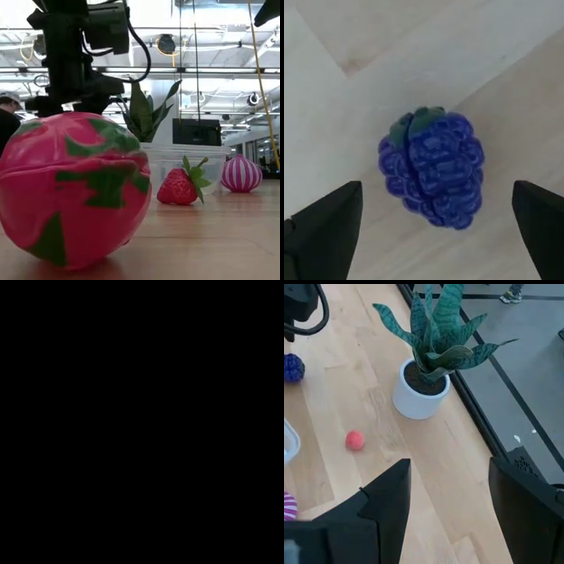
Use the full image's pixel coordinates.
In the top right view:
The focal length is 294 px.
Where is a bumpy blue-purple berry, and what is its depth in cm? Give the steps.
Location: (432, 168)
Edge pixels: (427, 219), (434, 108)
Apparent size = √((434 − 427)² + (219 − 108)²) = 111 px
True size ≈ 5.0 cm
Distance from the camera = focal length × true size ÷ apparent size = 294 × 5.0 ÷ 111 = 13.2 cm
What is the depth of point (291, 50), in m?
0.155
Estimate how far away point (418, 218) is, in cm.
16.9
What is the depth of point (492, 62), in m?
0.157
